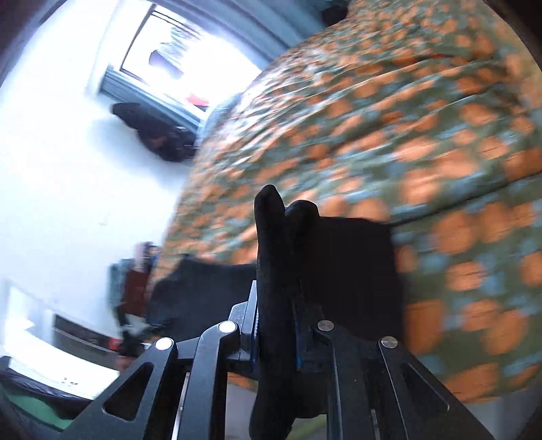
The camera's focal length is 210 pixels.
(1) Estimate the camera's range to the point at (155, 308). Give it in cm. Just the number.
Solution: 52.4
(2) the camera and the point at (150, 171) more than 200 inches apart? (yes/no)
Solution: no
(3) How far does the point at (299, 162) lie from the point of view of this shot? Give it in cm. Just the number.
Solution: 37.2
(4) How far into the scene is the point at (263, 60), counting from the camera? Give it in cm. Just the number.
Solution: 173.5
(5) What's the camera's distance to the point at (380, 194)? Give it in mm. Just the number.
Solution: 202
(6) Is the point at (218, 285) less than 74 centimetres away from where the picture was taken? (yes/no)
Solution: yes
